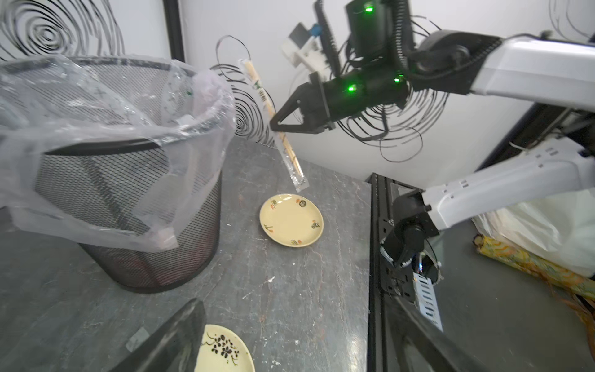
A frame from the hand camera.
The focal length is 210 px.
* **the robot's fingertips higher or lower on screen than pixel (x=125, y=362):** higher
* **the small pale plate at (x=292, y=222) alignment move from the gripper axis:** 0.7 cm to the left and 20.3 cm down
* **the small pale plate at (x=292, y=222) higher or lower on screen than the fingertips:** higher
